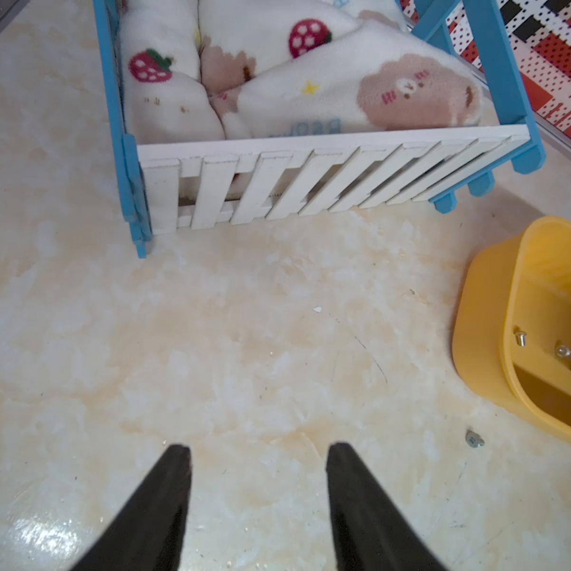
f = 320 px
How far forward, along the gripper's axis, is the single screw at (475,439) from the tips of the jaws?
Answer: Estimated 13.9 cm.
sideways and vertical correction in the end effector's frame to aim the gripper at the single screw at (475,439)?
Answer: Go 20.2 cm right and 16.6 cm down.
